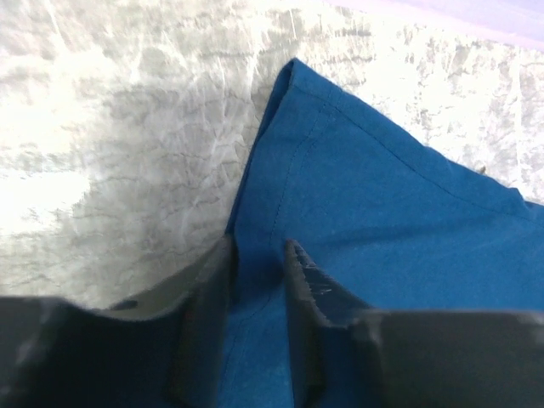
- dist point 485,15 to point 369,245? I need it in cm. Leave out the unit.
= 15.3
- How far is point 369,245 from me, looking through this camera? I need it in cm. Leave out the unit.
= 18.1
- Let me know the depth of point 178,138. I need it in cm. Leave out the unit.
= 13.9
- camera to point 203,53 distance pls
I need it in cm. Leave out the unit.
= 14.0
